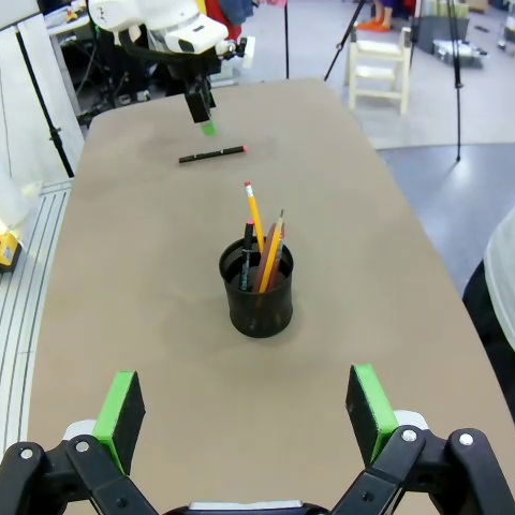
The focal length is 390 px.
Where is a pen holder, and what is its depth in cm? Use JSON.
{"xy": [261, 315], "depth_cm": 44.5}
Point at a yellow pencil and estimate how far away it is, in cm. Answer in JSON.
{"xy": [261, 240], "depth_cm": 44.2}
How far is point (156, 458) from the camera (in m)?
0.396
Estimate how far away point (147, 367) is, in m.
0.470
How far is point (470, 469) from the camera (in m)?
0.075
